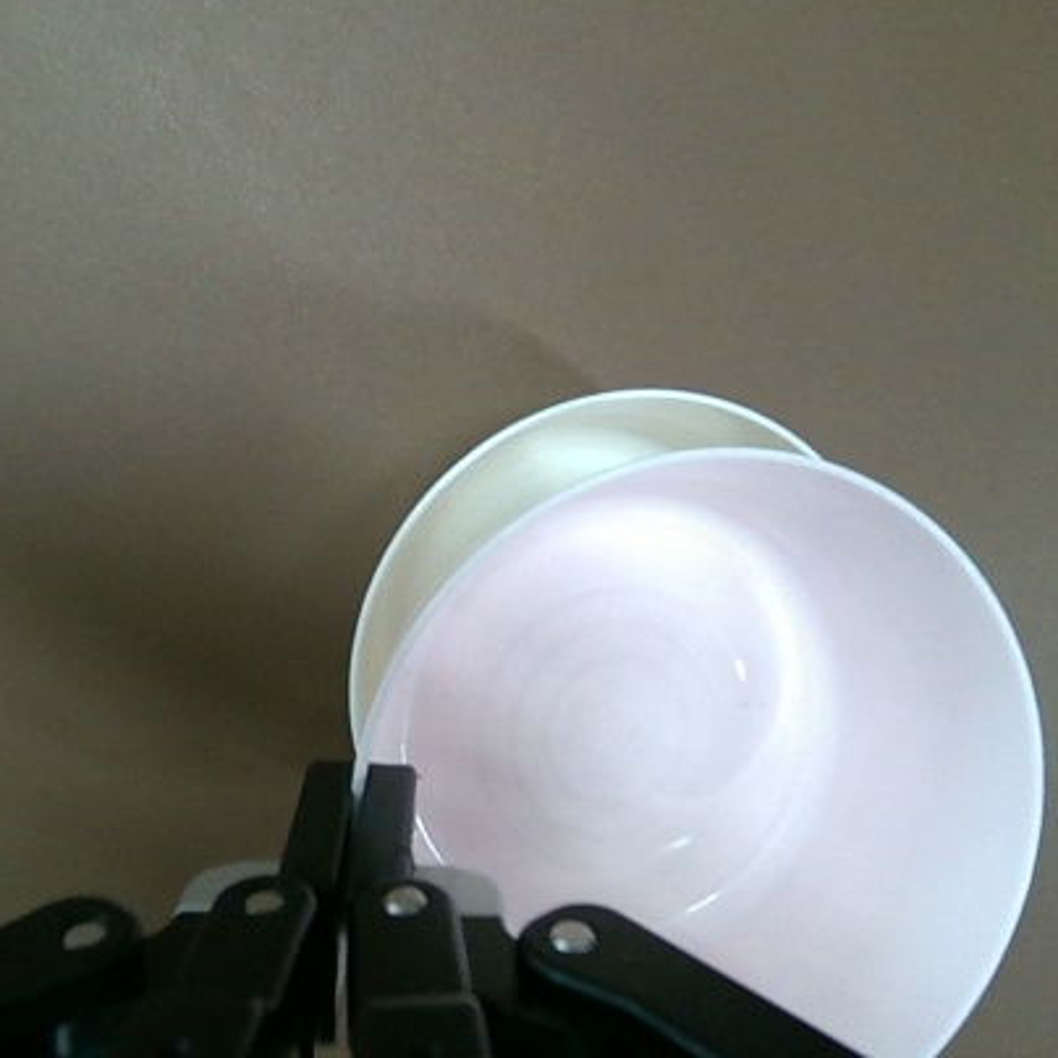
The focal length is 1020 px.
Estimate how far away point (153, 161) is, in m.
0.23
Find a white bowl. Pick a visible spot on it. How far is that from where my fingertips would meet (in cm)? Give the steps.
Where the fingertips would meet: pixel (358, 824), depth ≈ 16.4 cm
White bowl: pixel (718, 703), depth ≈ 20.2 cm
Forward = object depth - fingertip depth = 20.2 - 16.4 = 3.8 cm
Right of the fingertips ≈ 7.0 cm
Down from the fingertips ≈ -1.0 cm
Distance = √(forward² + right² + down²) = √(3.8² + 7.0² + (-1.0)²) = 8.0 cm
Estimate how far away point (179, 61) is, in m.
0.22
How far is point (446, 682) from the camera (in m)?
0.20
